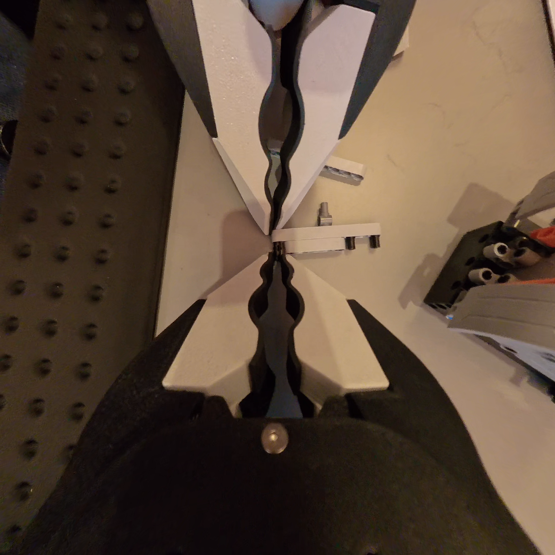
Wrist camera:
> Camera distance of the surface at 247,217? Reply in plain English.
The camera sees the surface at 247,217 at a depth of 0.160 meters.
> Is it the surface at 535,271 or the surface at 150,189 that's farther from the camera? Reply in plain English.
Seen from the camera, of the surface at 535,271 and the surface at 150,189 the further one is the surface at 150,189.
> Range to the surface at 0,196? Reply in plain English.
The camera sees the surface at 0,196 at a depth of 0.156 meters.
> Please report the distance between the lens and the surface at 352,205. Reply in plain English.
The camera sees the surface at 352,205 at a depth of 0.160 meters.
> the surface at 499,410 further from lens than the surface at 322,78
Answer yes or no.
Yes
